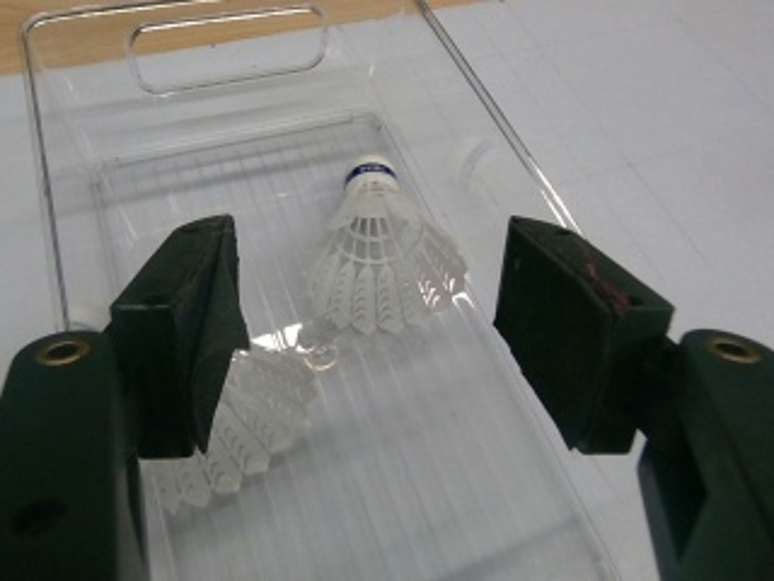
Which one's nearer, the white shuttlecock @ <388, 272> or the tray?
white shuttlecock
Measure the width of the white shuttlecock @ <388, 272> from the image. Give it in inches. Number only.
2.6
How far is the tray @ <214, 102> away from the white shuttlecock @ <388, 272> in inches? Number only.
5.4
